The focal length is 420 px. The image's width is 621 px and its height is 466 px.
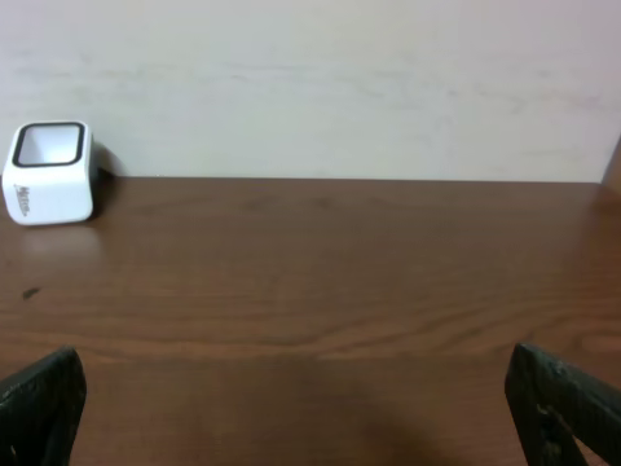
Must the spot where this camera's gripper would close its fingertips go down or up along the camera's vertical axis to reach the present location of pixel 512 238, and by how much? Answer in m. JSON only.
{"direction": "up", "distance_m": 0.028}

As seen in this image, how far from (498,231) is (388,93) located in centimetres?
22.8

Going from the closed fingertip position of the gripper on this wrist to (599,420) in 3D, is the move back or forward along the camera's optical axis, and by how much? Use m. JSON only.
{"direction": "back", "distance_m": 0.024}

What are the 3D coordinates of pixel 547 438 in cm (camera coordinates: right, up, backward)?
(4.7, -4.1, -8.6)

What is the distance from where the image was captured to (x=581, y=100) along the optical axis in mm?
604

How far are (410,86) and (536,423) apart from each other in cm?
54.4

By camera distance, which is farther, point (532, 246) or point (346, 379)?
point (532, 246)

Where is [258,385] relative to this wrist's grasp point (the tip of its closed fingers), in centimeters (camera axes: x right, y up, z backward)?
(-3.2, -7.3, -20.0)

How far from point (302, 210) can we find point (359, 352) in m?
0.239

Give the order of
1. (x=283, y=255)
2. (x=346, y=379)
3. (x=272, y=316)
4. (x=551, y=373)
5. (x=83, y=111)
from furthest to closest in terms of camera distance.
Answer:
(x=83, y=111) → (x=283, y=255) → (x=272, y=316) → (x=346, y=379) → (x=551, y=373)

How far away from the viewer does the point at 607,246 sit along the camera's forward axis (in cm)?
50.1

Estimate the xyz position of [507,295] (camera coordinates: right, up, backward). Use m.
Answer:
(0.185, -0.059, -0.404)

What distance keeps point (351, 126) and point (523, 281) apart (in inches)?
11.72

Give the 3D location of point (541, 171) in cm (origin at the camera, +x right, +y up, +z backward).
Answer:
(35.0, 9.3, -65.3)

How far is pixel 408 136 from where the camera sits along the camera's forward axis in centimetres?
60.3

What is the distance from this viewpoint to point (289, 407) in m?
0.281

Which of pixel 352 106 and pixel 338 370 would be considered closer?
pixel 338 370

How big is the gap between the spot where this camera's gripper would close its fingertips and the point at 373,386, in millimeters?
225

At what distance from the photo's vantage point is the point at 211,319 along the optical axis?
13.70 inches

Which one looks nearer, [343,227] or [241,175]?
[343,227]

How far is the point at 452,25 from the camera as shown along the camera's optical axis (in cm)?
53.7

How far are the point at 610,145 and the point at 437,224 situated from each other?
338mm

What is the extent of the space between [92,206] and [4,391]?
1.459 ft

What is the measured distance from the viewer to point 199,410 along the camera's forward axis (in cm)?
27.3

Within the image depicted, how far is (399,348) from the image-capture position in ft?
1.097

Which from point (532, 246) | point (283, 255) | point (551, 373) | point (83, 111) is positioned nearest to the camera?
point (551, 373)

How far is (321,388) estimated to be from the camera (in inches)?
11.63
